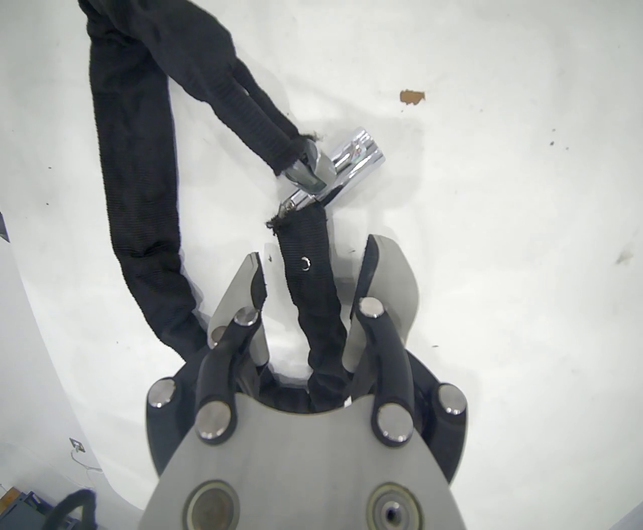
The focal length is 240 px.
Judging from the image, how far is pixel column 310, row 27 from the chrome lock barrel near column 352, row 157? 5.9 cm
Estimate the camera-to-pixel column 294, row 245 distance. 11.8 cm
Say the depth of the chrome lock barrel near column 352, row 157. 10.5 cm
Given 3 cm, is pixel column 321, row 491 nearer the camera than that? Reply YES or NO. NO
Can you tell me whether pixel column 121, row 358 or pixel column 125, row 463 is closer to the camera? pixel column 121, row 358
